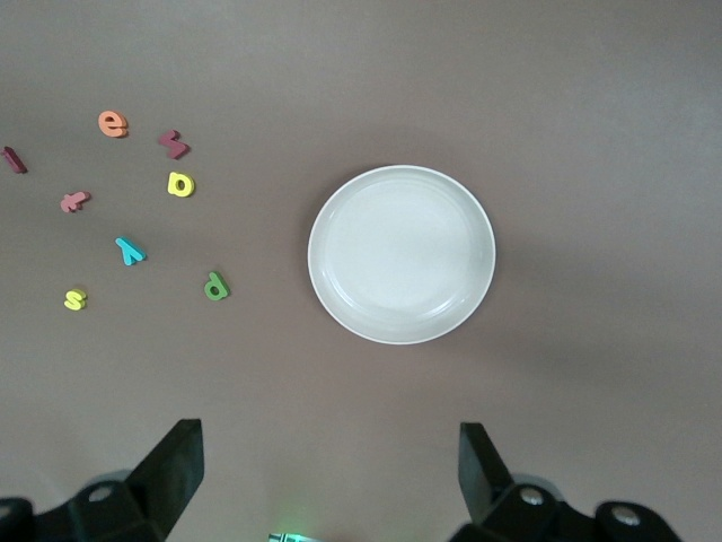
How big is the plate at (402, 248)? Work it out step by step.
Actual span ~ 19.7 cm
Edge pixels: (308, 254), (494, 254)
Span in the image = 494 - 308 = 186 px
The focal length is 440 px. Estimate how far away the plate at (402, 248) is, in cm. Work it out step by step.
Distance from the camera = focal length * actual span / span in the image = 440 * 19.7 / 186 = 46.6 cm
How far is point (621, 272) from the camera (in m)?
0.479
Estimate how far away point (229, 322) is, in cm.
52.9
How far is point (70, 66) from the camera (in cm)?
44.4
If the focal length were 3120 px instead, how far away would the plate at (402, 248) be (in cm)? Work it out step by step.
Distance from the camera = focal length * actual span / span in the image = 3120 * 19.7 / 186 = 330.5 cm
